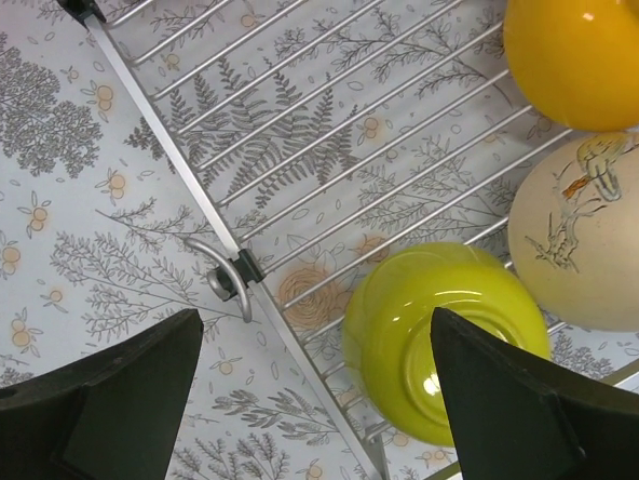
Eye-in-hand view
Increasing the gripper's distance from the rack near 243,276 requires a lateral move to the right.
Horizontally in the image, the rack near 243,276 is, relative to the beige bowl near 585,227, to the left.
